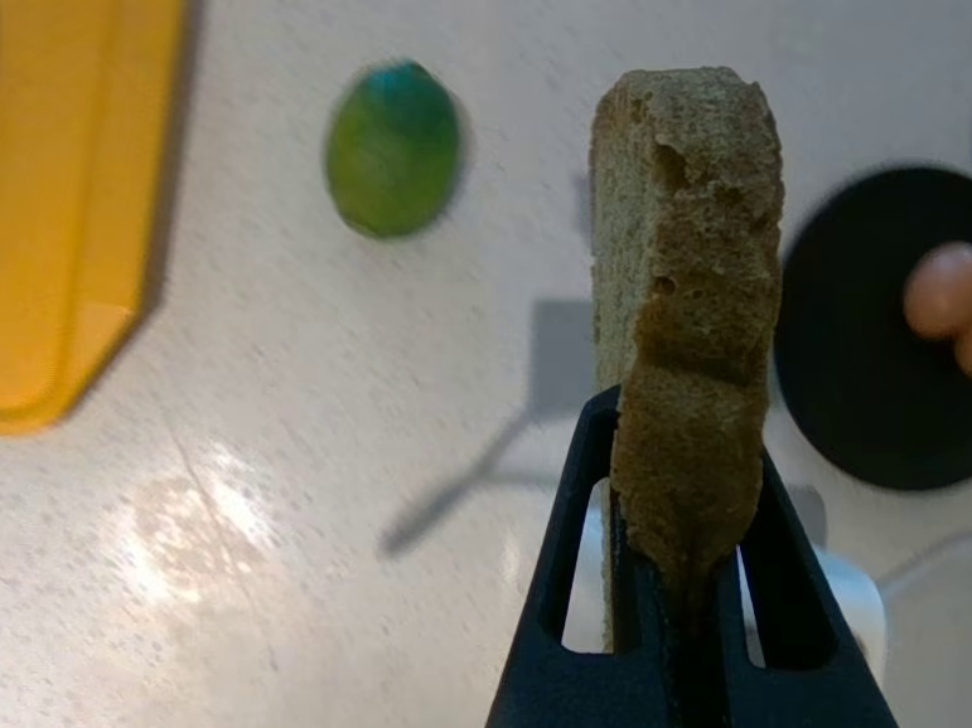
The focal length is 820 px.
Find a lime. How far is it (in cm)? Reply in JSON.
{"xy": [392, 136], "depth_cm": 38.0}
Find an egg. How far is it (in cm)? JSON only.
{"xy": [947, 287], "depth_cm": 45.0}
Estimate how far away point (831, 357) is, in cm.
47.4
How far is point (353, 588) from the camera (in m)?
0.425
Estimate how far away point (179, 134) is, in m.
0.393
